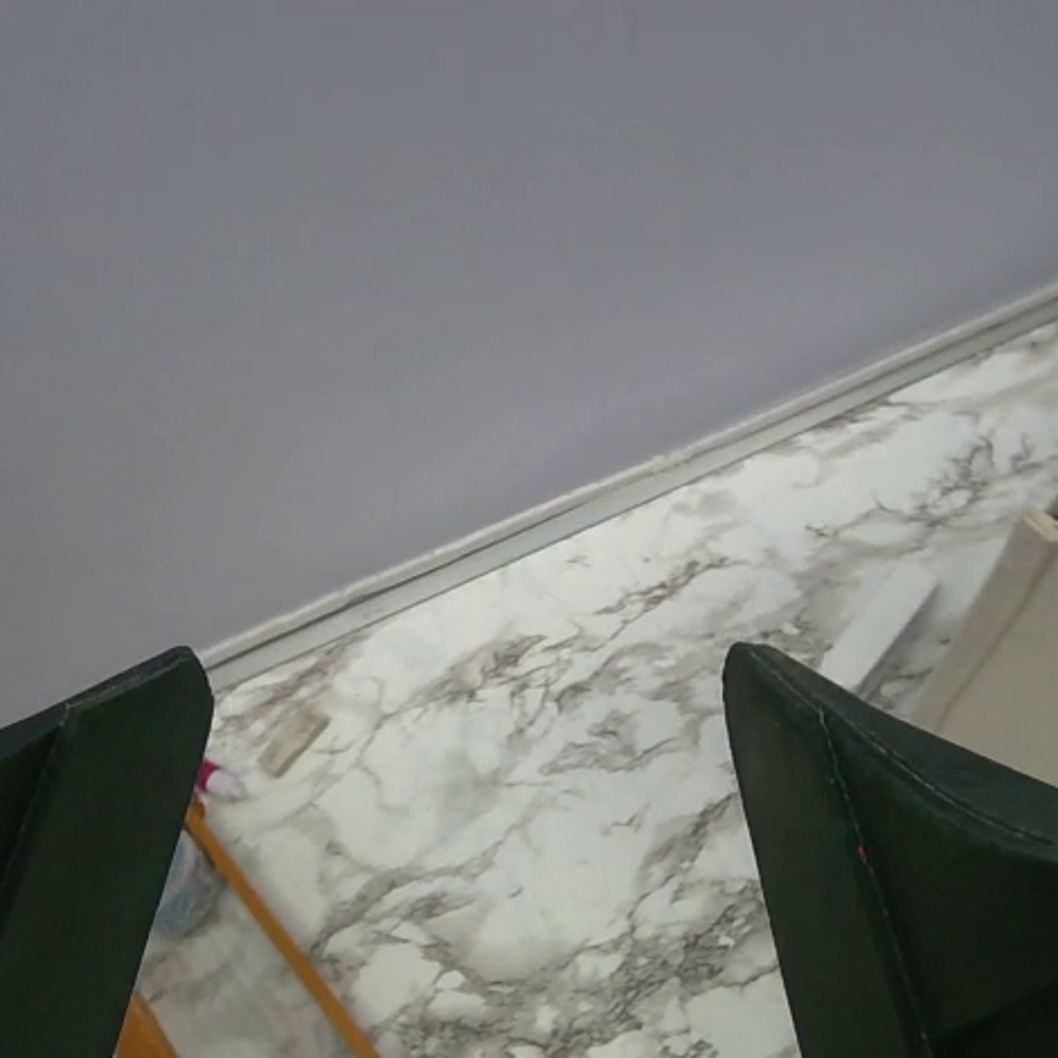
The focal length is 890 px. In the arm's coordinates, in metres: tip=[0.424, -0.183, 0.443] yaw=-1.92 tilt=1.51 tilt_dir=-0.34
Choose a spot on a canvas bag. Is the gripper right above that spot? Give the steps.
Canvas bag: at (1056, 680)
Spot straight below the gripper: (670, 1031)
Error right in the image ≈ 0.161 m
Error up in the image ≈ 0.068 m
Image right, in the arm's axes = (cos(yaw), sin(yaw)) = (cos(-1.92), sin(-1.92)) = (-0.342, -0.940)
Image up, in the arm's axes = (-sin(yaw), cos(yaw)) = (0.940, -0.342)
Move = error right × image right + error up × image up = 0.161 × (-0.342, -0.940) + 0.068 × (0.940, -0.342) = (0.009, -0.175) m
New position = tip + move = (0.424, -0.183) + (0.009, -0.175) = (0.433, -0.358) m
Length of the move = √(0.009² + (-0.175)²) = 0.175 m
Lined up (within 0.02 m)? 0.175 ≥ 0.02, so no
